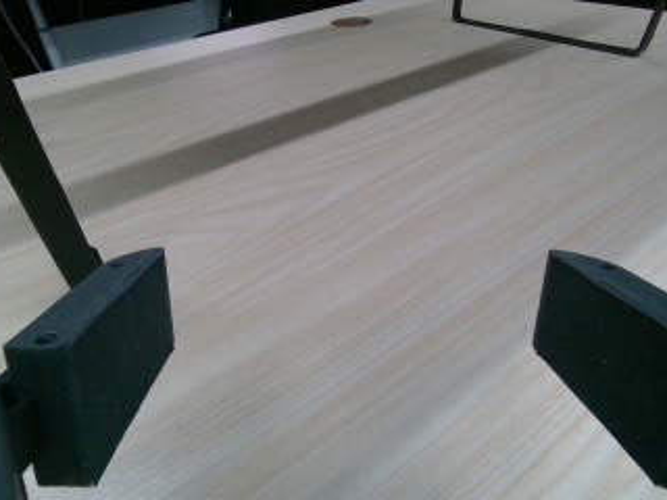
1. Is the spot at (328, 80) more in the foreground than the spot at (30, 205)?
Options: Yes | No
No
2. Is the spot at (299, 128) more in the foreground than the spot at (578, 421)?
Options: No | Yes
No
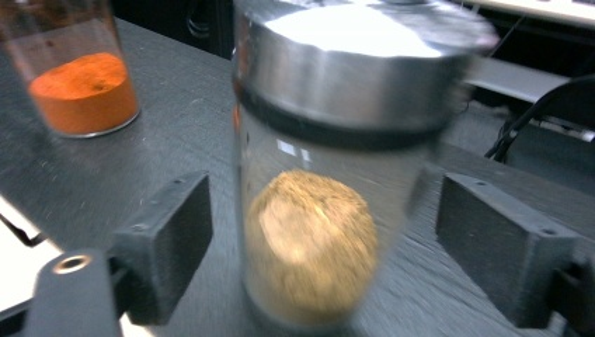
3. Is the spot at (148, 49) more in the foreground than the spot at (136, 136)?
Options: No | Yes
No
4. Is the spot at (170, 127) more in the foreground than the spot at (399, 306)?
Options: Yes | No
No
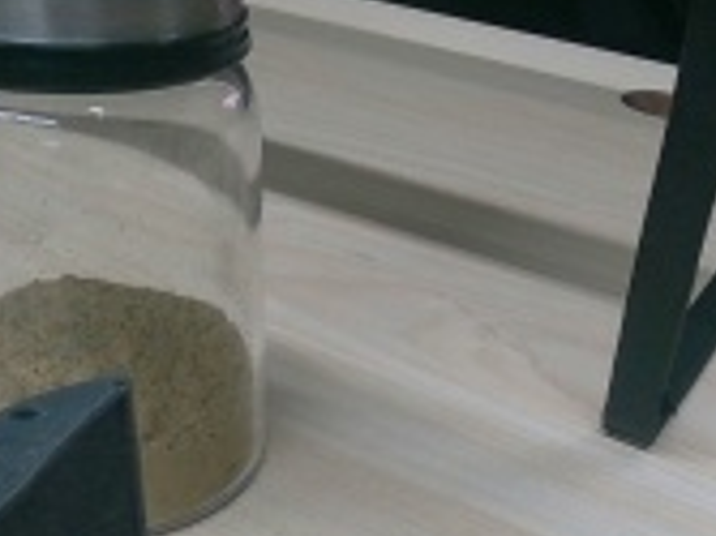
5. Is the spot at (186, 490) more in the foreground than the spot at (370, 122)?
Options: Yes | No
Yes
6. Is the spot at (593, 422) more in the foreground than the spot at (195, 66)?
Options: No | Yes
No
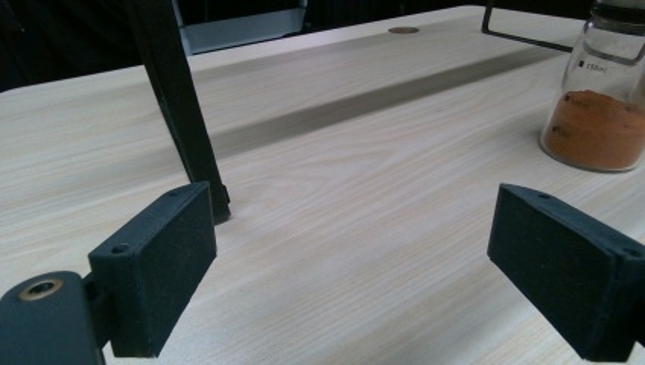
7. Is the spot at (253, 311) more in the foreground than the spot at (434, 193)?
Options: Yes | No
Yes
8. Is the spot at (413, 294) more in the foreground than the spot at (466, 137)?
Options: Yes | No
Yes
